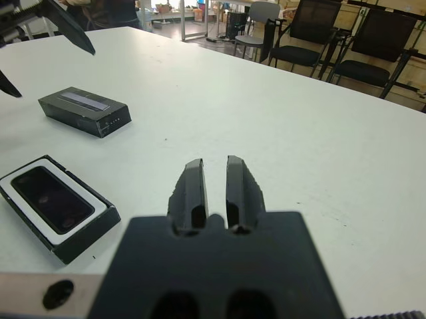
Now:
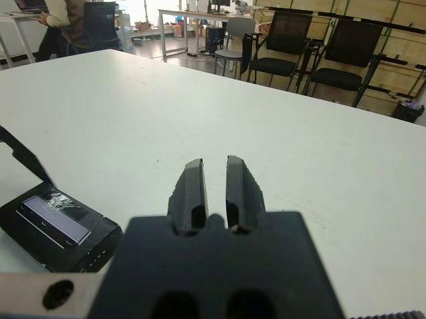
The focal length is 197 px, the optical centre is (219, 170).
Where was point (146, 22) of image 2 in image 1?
[167, 4]
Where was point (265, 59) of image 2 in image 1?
[287, 47]
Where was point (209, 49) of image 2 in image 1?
[229, 35]
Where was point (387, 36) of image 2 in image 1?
[420, 30]
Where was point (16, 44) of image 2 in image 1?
[39, 23]
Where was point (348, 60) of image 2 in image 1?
[376, 53]
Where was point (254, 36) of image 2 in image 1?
[277, 22]
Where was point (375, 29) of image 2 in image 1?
[408, 22]
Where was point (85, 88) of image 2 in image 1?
[99, 63]
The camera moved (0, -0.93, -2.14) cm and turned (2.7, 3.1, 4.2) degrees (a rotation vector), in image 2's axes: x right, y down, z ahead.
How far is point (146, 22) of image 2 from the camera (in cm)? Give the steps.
Same point in image 1: (167, 4)
Lens distortion: small
With the camera's turn undone = (167, 4) rotated by (-2.7, -3.1, -4.2) degrees = (146, 21)
Disparity in y = 21 − 22 = -1 px, too small to triangulate
Estimated depth ≈ 355.8 cm
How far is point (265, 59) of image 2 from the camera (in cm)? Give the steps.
Same point in image 1: (287, 47)
Lens distortion: small
With the camera's turn undone = (287, 47) rotated by (-2.7, -3.1, -4.2) degrees = (265, 57)
Disparity in y = 57 − 59 = -2 px, too small to triangulate
Estimated depth ≈ 227.5 cm
